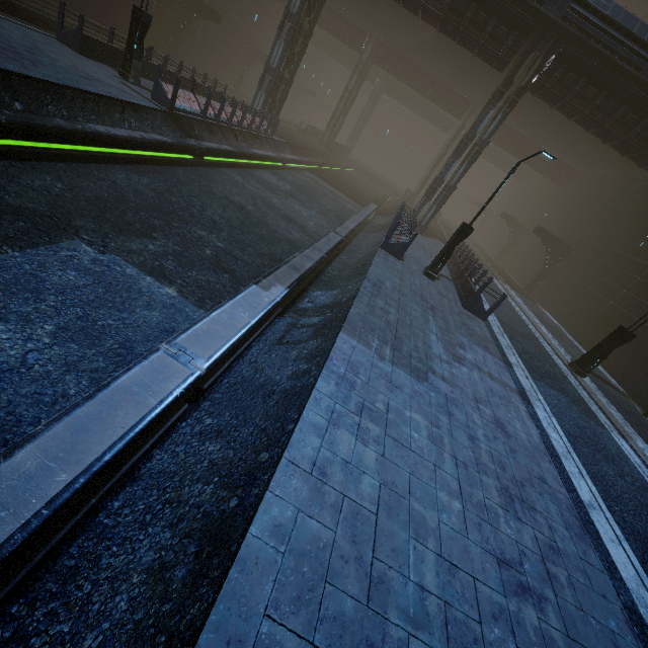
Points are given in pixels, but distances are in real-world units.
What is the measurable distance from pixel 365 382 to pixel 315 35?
200 ft

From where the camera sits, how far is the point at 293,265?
8383mm

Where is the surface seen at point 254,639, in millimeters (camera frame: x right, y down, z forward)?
(-477, 2167, 2227)

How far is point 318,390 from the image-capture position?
15.0 ft

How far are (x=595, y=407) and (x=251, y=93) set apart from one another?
51140mm

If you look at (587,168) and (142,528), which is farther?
(587,168)

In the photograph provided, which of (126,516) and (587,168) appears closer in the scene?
(126,516)

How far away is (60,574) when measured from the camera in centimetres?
271

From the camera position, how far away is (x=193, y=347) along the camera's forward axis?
4.49 meters

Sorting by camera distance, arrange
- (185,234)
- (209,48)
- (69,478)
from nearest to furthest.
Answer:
(69,478) < (185,234) < (209,48)

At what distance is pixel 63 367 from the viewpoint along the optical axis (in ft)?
13.6

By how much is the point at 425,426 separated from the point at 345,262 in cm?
834

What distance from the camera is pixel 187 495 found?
11.3 ft

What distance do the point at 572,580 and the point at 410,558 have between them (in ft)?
8.88

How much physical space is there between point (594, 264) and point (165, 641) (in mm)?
31261

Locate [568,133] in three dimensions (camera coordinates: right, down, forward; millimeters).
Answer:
(21025, -16411, 27859)

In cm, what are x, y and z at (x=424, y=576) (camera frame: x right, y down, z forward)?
(100, 251, 321)

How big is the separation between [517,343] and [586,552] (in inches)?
358

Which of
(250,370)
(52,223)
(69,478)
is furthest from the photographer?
(52,223)

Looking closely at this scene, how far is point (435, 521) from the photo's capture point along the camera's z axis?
12.5 ft

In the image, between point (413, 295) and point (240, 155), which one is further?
point (240, 155)

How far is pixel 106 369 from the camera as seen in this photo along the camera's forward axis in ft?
14.5

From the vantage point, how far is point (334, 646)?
95.3 inches
